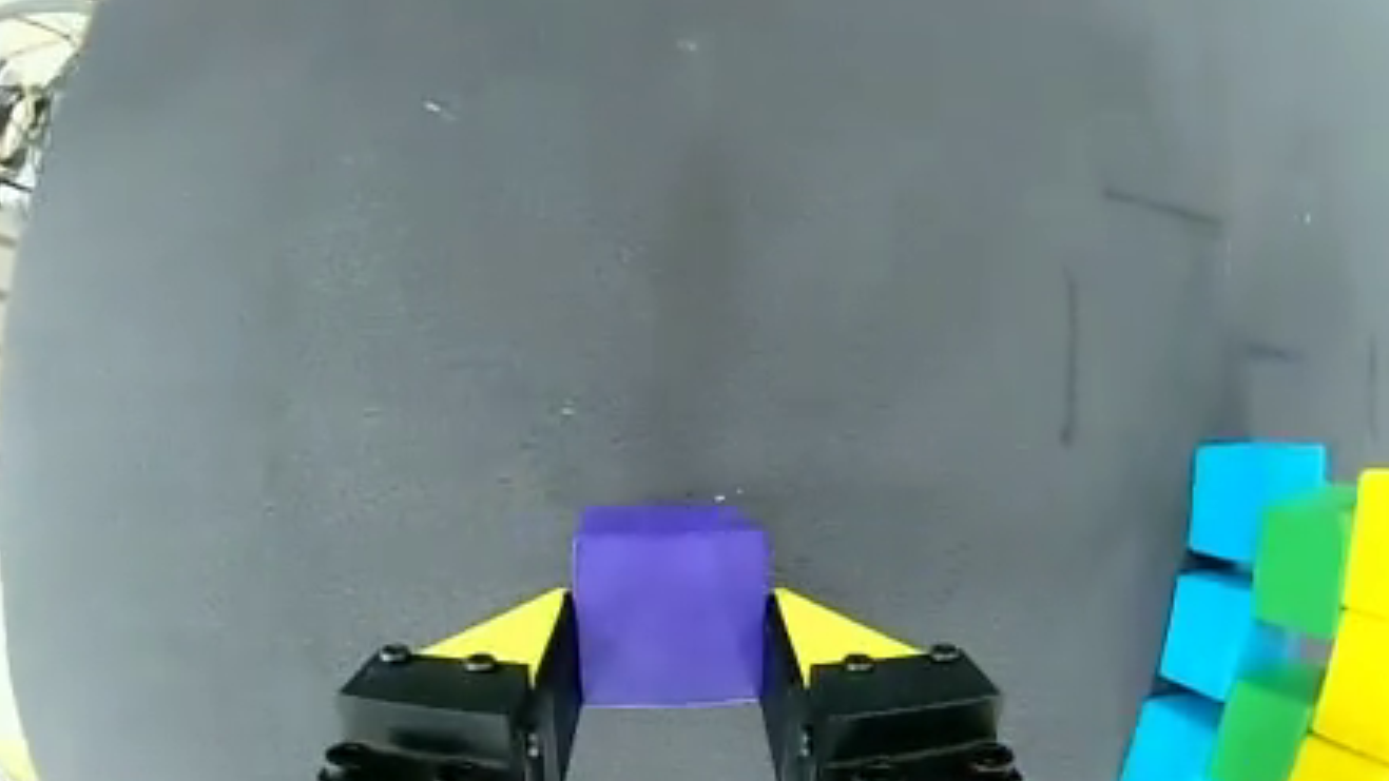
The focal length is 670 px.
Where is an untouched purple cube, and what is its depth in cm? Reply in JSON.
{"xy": [669, 583], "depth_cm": 10.2}
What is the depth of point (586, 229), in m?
0.145
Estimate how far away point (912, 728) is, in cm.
7.0
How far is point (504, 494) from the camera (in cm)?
13.9
